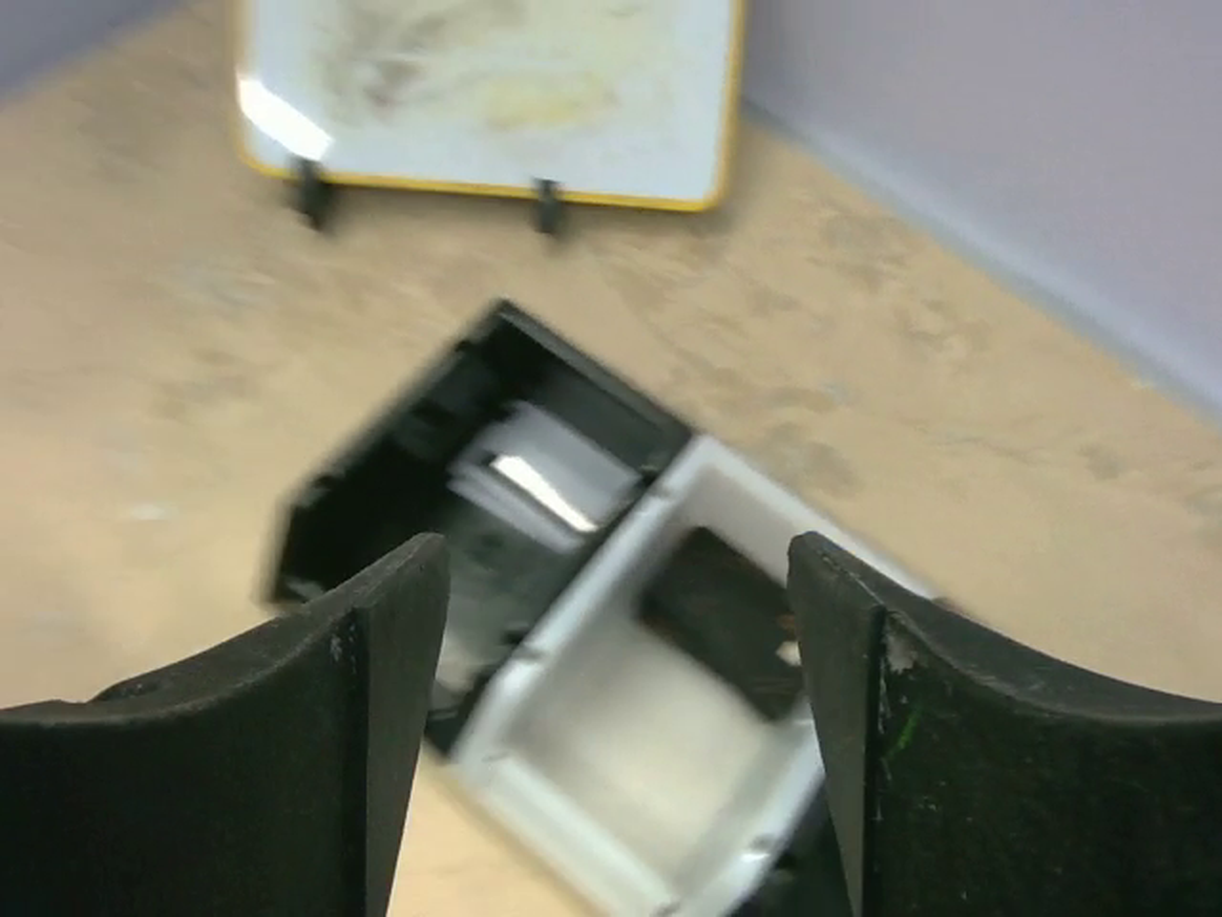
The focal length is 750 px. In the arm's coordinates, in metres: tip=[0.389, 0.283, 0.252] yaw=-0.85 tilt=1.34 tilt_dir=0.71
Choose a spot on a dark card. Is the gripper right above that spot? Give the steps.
Dark card: pixel (726, 616)
Spot straight below the gripper: (603, 711)
Offset right in the image: about 0.061 m
Offset up in the image: about 0.044 m
Image right, in the arm's axes = (cos(yaw), sin(yaw)) = (cos(-0.85), sin(-0.85)) = (0.660, -0.751)
Image up, in the arm's axes = (-sin(yaw), cos(yaw)) = (0.751, 0.660)
Move = offset right * image right + offset up * image up = 0.061 * (0.660, -0.751) + 0.044 * (0.751, 0.660) = (0.073, -0.017) m
New position = tip + move = (0.389, 0.283) + (0.073, -0.017) = (0.462, 0.266) m
Length of the move = sqrt(0.073^2 + (-0.017)^2) = 0.075 m
Lined up (within 0.02 m)? 0.075 >= 0.02, so no
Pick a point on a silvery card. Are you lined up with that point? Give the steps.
Silvery card: pixel (545, 488)
Spot straight below the gripper: (603, 711)
Offset right in the image: about -0.031 m
Offset up in the image: about 0.113 m
Image right, in the arm's axes = (cos(yaw), sin(yaw)) = (cos(-0.85), sin(-0.85)) = (0.660, -0.751)
Image up, in the arm's axes = (-sin(yaw), cos(yaw)) = (0.751, 0.660)
Move = offset right * image right + offset up * image up = -0.031 * (0.660, -0.751) + 0.113 * (0.751, 0.660) = (0.064, 0.098) m
New position = tip + move = (0.389, 0.283) + (0.064, 0.098) = (0.453, 0.381) m
Length of the move = sqrt(0.064^2 + 0.098^2) = 0.117 m
Lined up (within 0.02 m)? 0.117 >= 0.02, so no
